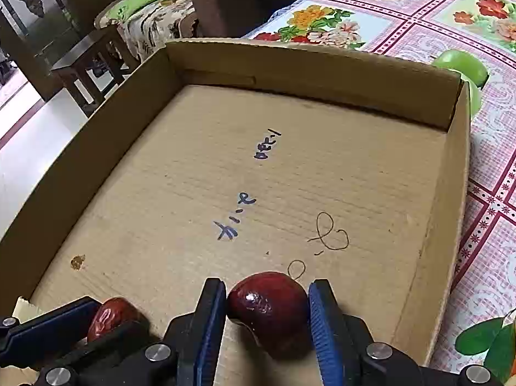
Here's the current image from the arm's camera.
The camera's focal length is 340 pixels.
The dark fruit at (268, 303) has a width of three centimetres.
